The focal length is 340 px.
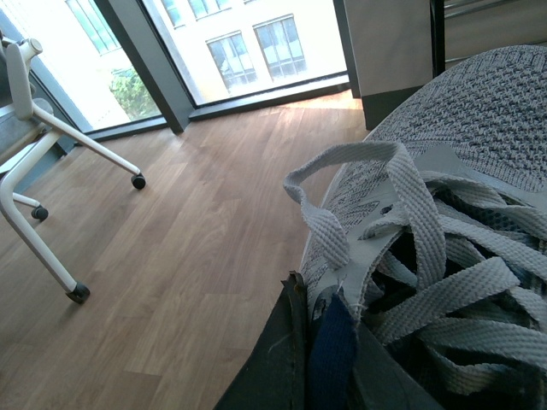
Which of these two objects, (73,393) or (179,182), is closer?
(73,393)

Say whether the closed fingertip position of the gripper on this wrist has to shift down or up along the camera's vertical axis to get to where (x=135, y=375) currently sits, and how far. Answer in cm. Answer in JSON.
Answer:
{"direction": "down", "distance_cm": 32.7}

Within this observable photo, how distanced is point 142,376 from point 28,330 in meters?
0.491

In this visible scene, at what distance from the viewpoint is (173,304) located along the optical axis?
0.814m

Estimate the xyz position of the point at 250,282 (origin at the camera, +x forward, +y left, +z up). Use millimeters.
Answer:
(763, 50, -162)

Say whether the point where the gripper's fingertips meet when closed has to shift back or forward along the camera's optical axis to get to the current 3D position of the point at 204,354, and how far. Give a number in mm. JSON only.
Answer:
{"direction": "forward", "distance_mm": 581}

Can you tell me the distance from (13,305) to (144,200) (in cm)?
51.7

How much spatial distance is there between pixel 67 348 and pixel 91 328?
0.227 feet

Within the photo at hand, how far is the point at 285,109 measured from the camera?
1381 millimetres

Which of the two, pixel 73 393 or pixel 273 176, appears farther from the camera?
pixel 273 176

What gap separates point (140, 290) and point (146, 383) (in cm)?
27.1

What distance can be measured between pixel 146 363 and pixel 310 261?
76.0cm

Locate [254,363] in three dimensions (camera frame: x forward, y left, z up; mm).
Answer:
(64, 4, -29)

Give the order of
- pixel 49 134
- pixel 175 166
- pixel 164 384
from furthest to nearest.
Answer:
pixel 175 166 → pixel 49 134 → pixel 164 384

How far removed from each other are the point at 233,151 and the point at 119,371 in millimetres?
792

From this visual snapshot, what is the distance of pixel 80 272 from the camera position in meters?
1.058

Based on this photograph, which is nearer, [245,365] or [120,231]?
[245,365]

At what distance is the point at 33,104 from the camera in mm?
881

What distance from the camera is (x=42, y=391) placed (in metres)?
0.772

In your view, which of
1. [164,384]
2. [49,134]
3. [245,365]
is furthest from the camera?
[49,134]

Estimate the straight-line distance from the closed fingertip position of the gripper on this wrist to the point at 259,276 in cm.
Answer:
67.8

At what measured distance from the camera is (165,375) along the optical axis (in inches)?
26.92

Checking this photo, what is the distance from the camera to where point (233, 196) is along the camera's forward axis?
102.8cm

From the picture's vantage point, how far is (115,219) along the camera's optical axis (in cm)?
120.0

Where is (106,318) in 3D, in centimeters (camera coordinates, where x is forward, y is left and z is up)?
(88.1, 43.4, -28.2)

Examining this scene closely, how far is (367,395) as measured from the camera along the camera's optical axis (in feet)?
0.191

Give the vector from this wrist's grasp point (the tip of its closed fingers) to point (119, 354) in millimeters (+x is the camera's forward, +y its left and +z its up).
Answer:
(673, 361, -309)
